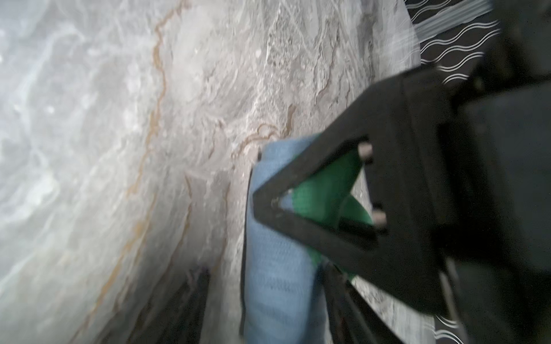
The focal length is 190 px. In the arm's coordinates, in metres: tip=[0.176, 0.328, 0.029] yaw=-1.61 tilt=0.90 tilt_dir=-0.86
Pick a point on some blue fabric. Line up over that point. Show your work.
Blue fabric: at (285, 314)
Spot straight below the gripper: (263, 278)
Error right in the image ≈ 0.006 m
Error up in the image ≈ -0.014 m
Image right, in the arm's axes = (cos(yaw), sin(yaw)) = (cos(-1.61), sin(-1.61)) = (-0.039, -0.999)
Image up, in the arm's axes = (-sin(yaw), cos(yaw)) = (0.999, -0.039)
Move = error right × image right + error up × image up = 0.006 × (-0.039, -0.999) + (-0.014) × (0.999, -0.039) = (-0.014, -0.005) m
Target = tip + move = (0.176, 0.328) + (-0.014, -0.005) = (0.162, 0.323) m
Distance to move = √((-0.014)² + (-0.005)²) = 0.015 m
Already lined up (within 0.02 m)? 0.015 < 0.02, so yes
